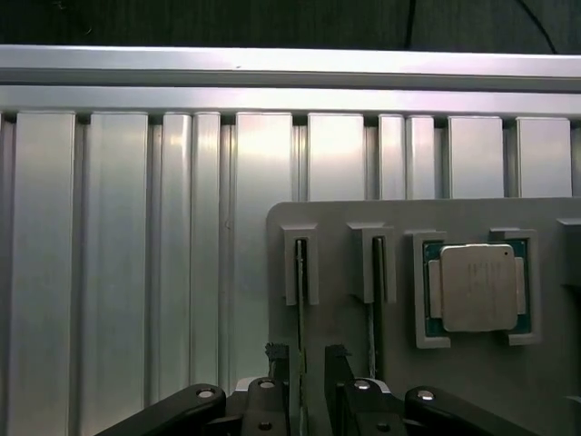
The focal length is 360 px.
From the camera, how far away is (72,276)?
7.50 inches

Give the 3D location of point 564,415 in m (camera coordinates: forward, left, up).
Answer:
(0.188, -0.146, -0.103)

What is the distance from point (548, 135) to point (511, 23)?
1.206 metres

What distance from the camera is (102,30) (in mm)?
1044

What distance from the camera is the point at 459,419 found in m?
0.088

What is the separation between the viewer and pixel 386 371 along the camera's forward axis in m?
0.184

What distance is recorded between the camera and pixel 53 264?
0.190m

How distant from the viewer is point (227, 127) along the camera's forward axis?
201 millimetres

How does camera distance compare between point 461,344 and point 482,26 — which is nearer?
point 461,344

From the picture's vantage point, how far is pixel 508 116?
7.98 inches

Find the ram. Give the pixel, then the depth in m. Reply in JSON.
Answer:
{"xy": [301, 318], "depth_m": 0.164}

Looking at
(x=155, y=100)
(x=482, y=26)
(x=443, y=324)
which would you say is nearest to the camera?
(x=443, y=324)

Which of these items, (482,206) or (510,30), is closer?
(482,206)

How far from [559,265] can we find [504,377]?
6.7cm

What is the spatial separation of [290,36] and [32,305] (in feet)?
3.514

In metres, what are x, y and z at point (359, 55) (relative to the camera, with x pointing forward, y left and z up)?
(0.201, -0.039, 0.094)

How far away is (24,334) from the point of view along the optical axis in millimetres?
188

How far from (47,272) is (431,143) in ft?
0.728
